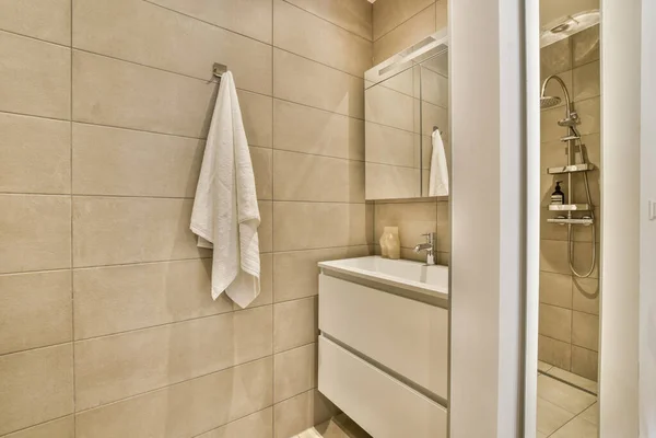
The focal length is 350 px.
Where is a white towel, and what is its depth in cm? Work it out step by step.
Pixel: (230, 203)
Edges: (223, 73), (234, 301)
Size in the image = sqrt((234 - 223)**2 + (301 - 73)**2) = 228 px
Physical size ~ 82.9 cm
Depth = focal length * physical size / size in the image = 350 * 82.9 / 228 = 127.3 cm
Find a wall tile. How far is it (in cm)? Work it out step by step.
Pixel: (167, 354)
Edges: (75, 380), (270, 327)
Size in the image = sqrt((270 - 75)**2 + (380 - 327)**2) = 202 px
Physical size ~ 71.3 cm
Depth = focal length * physical size / size in the image = 350 * 71.3 / 202 = 123.5 cm
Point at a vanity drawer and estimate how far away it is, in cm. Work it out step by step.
Pixel: (388, 330)
Edges: (319, 290), (447, 365)
Size in the image = sqrt((447 - 319)**2 + (365 - 290)**2) = 148 px
Physical size ~ 48.8 cm
Depth = focal length * physical size / size in the image = 350 * 48.8 / 148 = 115.4 cm
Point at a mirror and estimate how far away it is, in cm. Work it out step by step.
Pixel: (408, 122)
Edges: (397, 198), (421, 41)
Size in the image = sqrt((421 - 397)**2 + (198 - 41)**2) = 159 px
Physical size ~ 70.4 cm
Depth = focal length * physical size / size in the image = 350 * 70.4 / 159 = 155.0 cm
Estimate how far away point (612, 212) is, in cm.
76.4
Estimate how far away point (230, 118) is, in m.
1.29
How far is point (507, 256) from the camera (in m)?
0.71
